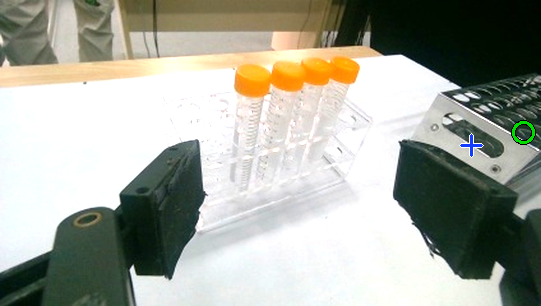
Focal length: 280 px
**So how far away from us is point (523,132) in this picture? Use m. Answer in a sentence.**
Its depth is about 0.261 m.

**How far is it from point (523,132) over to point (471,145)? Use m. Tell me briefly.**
~0.042 m

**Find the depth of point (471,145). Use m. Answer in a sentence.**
Point (471,145) sits about 0.284 m away.

